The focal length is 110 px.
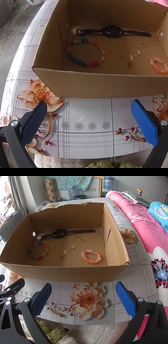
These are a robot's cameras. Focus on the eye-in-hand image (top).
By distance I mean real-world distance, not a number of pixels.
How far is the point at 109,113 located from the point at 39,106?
0.135m

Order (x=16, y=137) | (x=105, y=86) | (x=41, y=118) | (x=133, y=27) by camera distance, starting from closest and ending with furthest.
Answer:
(x=16, y=137)
(x=41, y=118)
(x=105, y=86)
(x=133, y=27)

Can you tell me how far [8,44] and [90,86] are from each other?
3.724 feet

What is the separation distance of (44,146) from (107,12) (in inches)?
13.24

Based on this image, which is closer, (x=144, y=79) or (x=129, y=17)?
(x=144, y=79)

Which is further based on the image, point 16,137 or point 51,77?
point 51,77

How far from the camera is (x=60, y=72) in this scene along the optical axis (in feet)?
0.324

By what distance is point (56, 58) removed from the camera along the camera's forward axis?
0.170 m

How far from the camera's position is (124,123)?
182 millimetres

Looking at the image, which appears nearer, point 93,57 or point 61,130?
point 61,130

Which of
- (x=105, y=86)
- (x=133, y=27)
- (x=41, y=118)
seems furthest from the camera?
(x=133, y=27)

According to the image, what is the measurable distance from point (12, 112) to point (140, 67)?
0.300 meters

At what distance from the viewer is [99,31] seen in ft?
0.836

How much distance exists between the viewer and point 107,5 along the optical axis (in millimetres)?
206

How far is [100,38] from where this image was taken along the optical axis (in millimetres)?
251

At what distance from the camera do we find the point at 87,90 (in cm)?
14.6

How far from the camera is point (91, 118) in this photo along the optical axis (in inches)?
7.32

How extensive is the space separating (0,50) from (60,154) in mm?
1154

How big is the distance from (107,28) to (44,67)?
0.682 feet

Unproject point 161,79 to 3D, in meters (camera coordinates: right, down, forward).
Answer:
(0.090, -0.003, 0.100)

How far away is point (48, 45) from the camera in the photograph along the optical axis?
0.429 ft

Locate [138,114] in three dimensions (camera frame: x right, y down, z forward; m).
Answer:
(0.052, 0.030, 0.090)

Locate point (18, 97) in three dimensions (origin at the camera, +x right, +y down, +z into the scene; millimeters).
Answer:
(-139, 32, 192)
